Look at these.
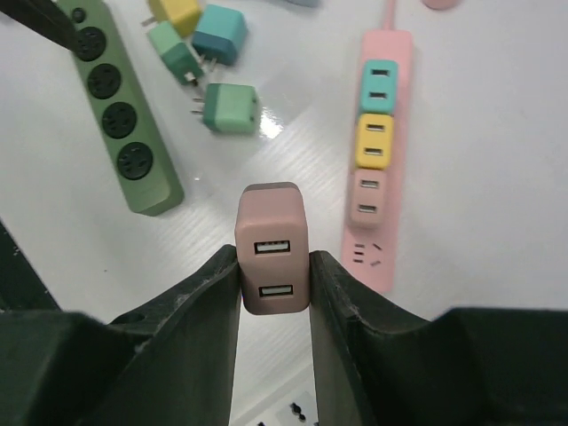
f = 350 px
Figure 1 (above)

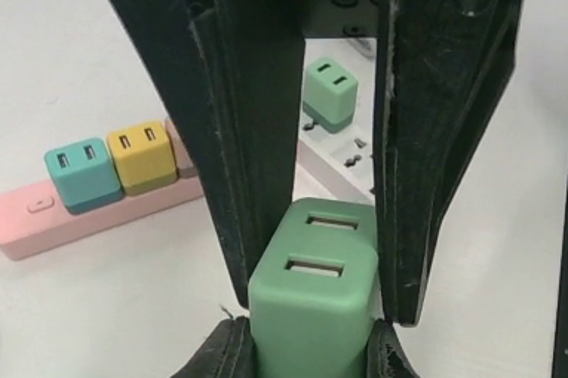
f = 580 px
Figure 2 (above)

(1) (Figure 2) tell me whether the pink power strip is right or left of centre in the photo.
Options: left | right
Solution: left
